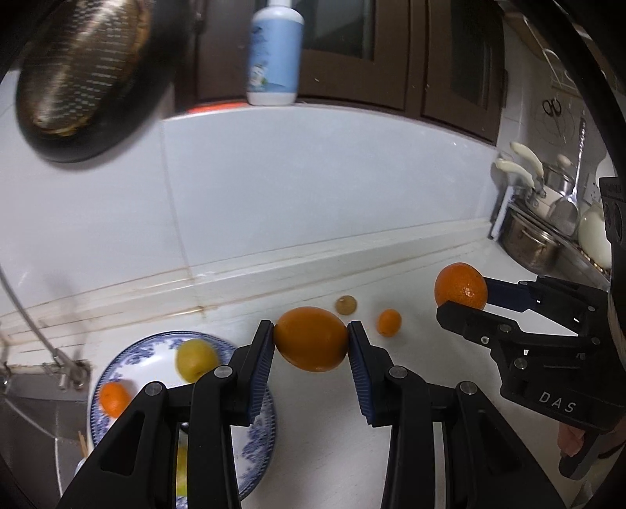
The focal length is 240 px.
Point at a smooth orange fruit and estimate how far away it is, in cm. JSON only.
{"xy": [311, 339], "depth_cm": 10.0}
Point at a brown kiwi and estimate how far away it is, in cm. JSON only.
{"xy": [345, 305], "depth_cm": 30.1}
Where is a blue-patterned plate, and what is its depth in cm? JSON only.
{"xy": [129, 358], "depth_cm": 21.1}
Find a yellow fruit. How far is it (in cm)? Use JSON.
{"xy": [196, 359], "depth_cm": 19.7}
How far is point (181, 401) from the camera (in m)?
0.062
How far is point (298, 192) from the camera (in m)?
0.282
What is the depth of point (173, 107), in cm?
20.1
